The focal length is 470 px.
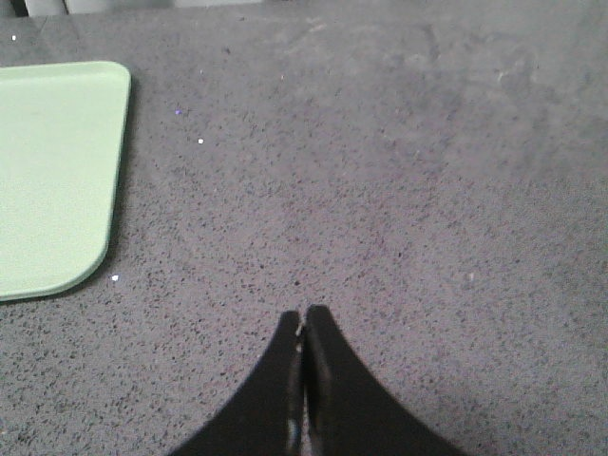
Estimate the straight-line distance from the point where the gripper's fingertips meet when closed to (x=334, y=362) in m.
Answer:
0.031

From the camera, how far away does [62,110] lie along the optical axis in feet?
1.379

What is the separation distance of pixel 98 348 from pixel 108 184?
0.125 m

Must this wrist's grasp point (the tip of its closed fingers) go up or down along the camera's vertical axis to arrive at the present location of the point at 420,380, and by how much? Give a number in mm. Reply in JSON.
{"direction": "down", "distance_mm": 60}

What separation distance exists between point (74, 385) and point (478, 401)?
0.222 m

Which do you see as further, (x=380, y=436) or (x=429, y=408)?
(x=429, y=408)

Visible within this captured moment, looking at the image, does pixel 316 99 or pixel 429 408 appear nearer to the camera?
pixel 429 408

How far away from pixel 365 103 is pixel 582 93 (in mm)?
209

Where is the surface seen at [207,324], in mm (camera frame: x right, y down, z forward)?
(-57, 65, 285)

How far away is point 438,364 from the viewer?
0.270 m

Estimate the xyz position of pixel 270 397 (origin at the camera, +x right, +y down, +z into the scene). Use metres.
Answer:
(-0.005, 0.029, 0.076)

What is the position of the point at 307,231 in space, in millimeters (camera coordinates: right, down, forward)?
(4, 10, 334)

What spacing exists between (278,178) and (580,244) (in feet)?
0.727

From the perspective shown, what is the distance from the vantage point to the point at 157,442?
242mm

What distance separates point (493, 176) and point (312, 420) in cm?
32.3

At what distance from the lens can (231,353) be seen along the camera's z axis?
0.273m

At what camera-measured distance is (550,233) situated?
335mm

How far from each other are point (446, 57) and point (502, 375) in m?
0.341

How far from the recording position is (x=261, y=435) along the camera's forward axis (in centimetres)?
6.5

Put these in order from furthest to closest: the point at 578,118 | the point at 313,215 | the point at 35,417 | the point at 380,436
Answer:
the point at 578,118 > the point at 313,215 > the point at 35,417 > the point at 380,436

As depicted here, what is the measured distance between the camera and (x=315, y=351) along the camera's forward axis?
0.091 m

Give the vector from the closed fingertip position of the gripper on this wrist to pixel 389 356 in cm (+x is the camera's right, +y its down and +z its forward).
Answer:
(4.8, 4.9, 15.6)

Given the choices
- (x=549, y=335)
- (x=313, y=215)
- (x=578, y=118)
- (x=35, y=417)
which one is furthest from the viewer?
(x=578, y=118)

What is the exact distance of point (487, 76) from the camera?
18.32 inches

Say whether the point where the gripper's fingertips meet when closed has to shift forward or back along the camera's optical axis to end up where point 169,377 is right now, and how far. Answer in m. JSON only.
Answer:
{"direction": "forward", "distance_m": 0.147}

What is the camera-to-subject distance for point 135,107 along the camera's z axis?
42.9 cm
